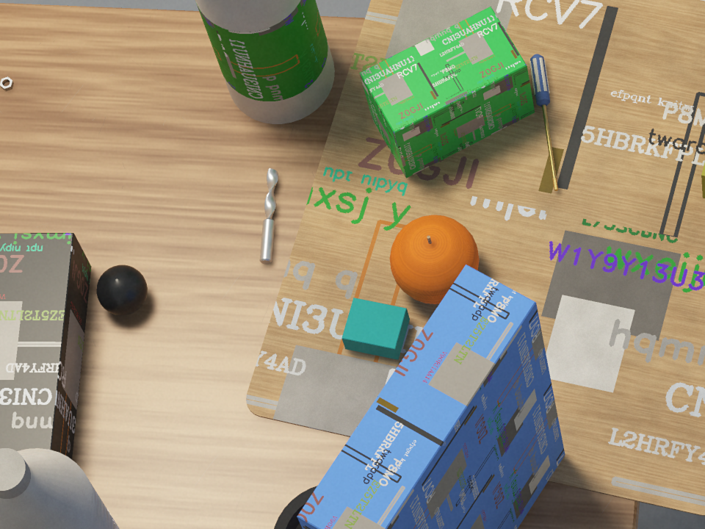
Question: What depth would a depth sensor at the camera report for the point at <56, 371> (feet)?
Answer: 7.3 feet, roughly.

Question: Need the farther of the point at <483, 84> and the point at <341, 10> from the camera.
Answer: The point at <341, 10> is farther.

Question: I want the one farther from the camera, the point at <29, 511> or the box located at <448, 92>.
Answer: I'd go with the box located at <448, 92>.

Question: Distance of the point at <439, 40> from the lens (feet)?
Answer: I'd estimate 7.5 feet.

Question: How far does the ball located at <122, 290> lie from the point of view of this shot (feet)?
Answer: I'd estimate 7.5 feet.

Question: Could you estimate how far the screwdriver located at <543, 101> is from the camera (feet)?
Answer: The screwdriver located at <543, 101> sits about 7.7 feet away.

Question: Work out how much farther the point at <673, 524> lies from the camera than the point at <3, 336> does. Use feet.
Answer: It's 2.5 feet farther away.

